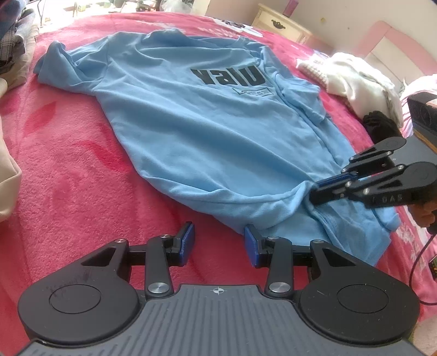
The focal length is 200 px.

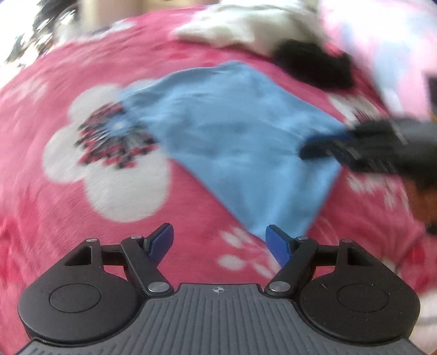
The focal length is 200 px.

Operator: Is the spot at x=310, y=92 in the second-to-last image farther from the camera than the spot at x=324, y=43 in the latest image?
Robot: No.
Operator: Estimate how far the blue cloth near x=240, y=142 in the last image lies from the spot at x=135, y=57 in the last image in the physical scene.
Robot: 31.0 cm.
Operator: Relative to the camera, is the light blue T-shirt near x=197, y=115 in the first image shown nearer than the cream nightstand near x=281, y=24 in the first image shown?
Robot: Yes.
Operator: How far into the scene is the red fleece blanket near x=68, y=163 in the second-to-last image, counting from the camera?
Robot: 14.7 cm.
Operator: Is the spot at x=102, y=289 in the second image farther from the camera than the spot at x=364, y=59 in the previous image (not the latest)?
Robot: No.
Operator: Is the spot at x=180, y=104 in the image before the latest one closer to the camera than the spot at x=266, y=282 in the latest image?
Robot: No.
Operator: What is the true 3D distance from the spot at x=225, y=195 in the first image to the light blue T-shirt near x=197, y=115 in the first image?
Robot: 9.2 cm.
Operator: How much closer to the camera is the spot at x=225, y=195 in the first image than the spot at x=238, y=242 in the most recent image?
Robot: 3.1 cm.
